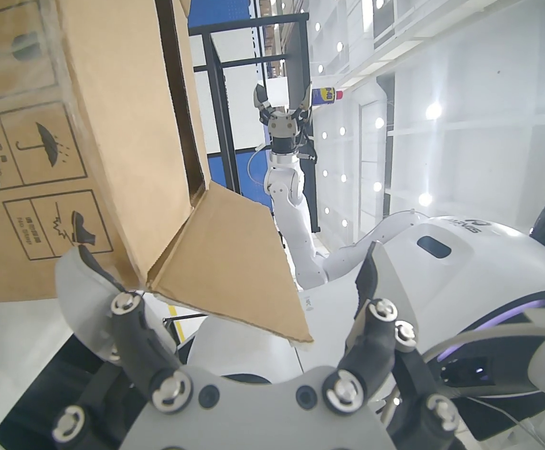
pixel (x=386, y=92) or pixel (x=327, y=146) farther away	pixel (x=327, y=146)
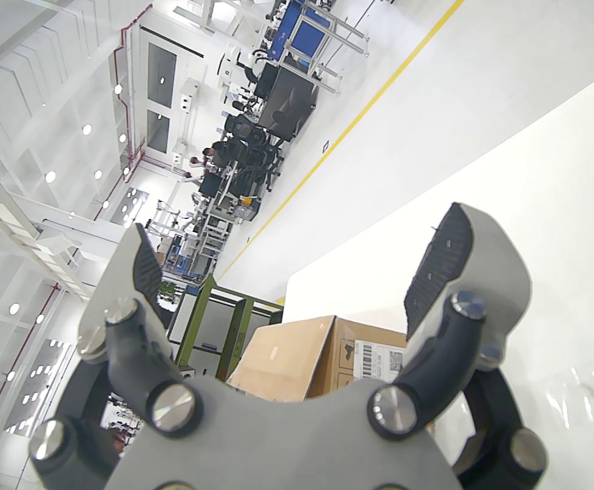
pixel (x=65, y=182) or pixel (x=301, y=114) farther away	pixel (x=65, y=182)
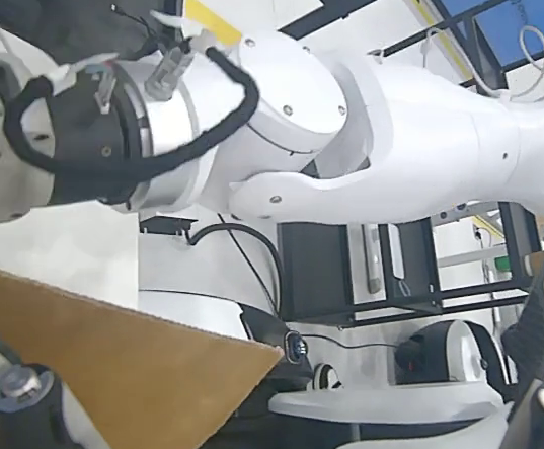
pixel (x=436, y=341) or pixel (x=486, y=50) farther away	pixel (x=436, y=341)
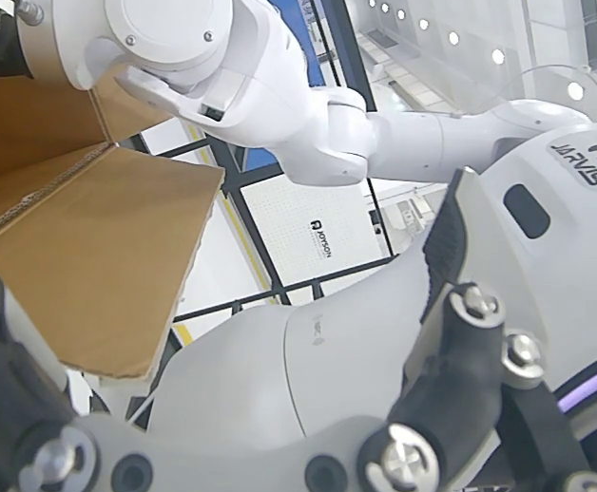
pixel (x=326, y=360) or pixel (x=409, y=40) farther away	pixel (x=409, y=40)
